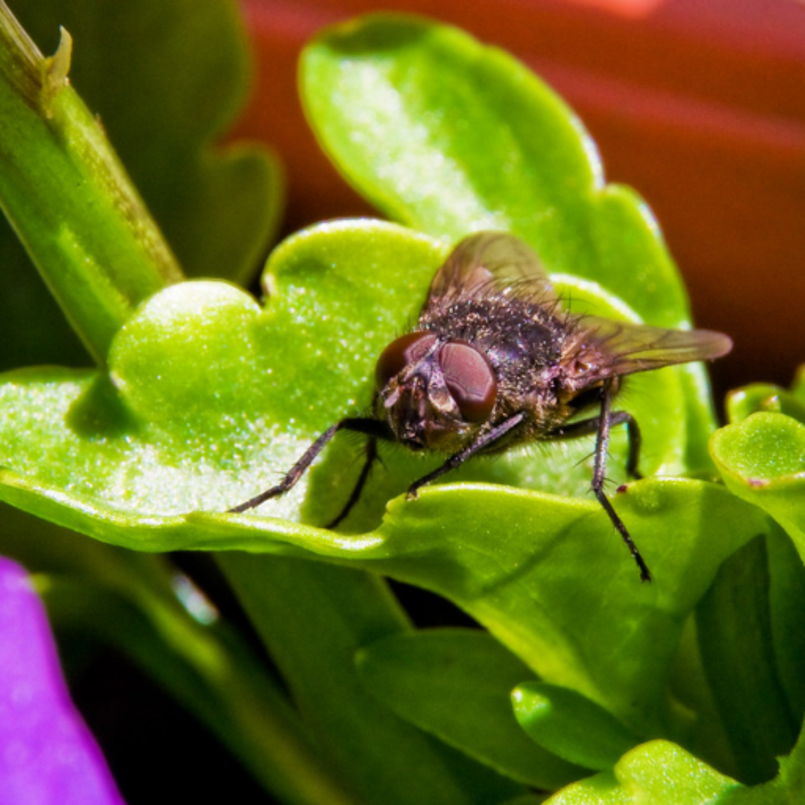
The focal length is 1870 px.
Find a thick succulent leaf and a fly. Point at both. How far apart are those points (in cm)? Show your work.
Thick succulent leaf: at (497, 176), depth ≈ 4.3 cm
Fly: at (505, 374), depth ≈ 4.1 cm
Gap across the image ≈ 0.5 cm
Depth gap = 4.3 - 4.1 = 0.2 cm
Distance = √(gap across the image² + depth gap²) = √(0.5² + 0.2²) = 0.5 cm
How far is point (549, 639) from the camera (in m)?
0.035
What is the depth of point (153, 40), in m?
0.046
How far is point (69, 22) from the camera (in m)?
0.045
